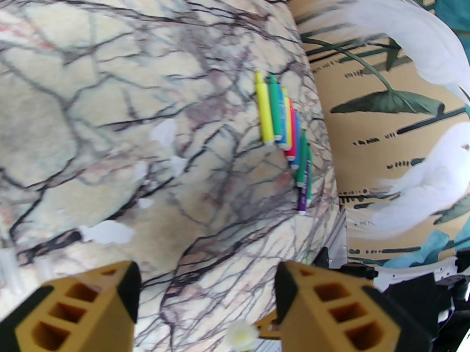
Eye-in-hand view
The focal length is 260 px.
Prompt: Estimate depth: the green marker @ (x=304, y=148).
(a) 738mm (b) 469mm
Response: (b)

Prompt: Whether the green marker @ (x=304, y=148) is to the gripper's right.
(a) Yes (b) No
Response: (a)

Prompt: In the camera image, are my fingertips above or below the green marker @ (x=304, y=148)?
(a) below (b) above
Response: (a)

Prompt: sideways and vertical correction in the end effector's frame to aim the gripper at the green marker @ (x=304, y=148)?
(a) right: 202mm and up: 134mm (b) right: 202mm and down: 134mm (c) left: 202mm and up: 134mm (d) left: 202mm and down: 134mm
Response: (b)

